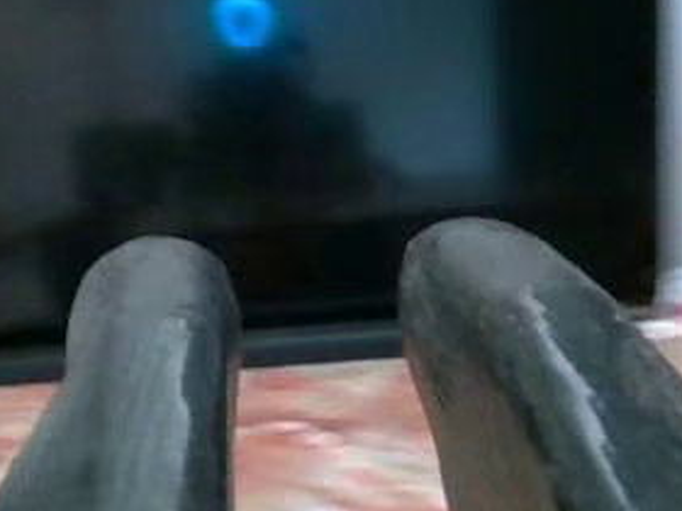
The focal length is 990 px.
Q: For the spot at pixel (327,407) and the spot at pixel (191,315), whose distance to the camera is larger?
A: The spot at pixel (327,407).
Q: What's the 3D distance the spot at pixel (293,444) to the spot at pixel (507,256) (centimeters)?
A: 62.7 cm.
Q: Say the depth of the spot at pixel (293,444). (Unit: centimeters)
A: 69.7 cm.
